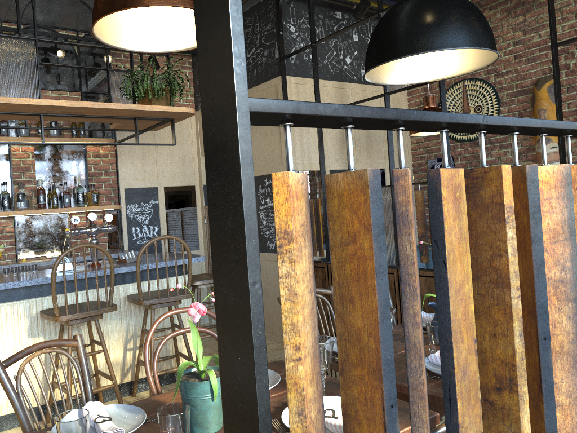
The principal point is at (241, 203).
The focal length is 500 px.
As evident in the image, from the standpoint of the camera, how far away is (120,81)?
454 cm

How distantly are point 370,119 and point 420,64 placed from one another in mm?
2072

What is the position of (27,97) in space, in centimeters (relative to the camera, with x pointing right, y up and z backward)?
(-154, 77, -358)

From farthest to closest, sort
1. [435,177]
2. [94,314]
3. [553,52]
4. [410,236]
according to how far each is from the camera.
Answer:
1. [94,314]
2. [553,52]
3. [435,177]
4. [410,236]

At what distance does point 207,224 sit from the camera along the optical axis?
19.2 feet

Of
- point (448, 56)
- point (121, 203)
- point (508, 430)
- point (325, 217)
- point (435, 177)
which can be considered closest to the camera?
point (435, 177)

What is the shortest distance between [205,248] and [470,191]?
5385mm

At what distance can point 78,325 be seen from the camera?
352 cm

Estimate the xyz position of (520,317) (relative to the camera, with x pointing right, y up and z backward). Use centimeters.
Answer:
(31, -12, -55)

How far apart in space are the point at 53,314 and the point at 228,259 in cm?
311

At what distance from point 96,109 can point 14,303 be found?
1454 millimetres

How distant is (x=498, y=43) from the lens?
4651mm

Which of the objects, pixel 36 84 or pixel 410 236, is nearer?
pixel 410 236

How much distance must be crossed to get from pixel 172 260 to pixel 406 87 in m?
2.13

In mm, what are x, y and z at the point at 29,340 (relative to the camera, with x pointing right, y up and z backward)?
(-1423, -923, -3342)

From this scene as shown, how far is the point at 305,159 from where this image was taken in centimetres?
467

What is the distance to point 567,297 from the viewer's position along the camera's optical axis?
25.3 inches

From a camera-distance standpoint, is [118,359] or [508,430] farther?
[118,359]

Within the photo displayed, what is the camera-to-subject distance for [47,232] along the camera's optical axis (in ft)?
16.3

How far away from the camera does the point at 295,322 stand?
15.1 inches

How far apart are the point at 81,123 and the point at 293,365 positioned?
512 centimetres

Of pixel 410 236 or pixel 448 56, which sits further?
pixel 448 56

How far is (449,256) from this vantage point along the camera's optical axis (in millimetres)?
509
